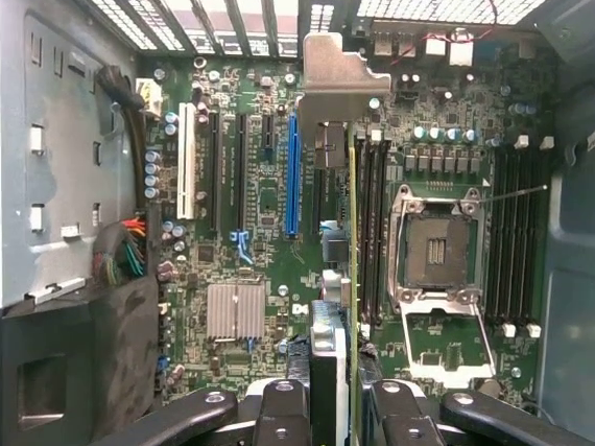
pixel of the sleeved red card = Not visible
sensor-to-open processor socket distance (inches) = 12.8
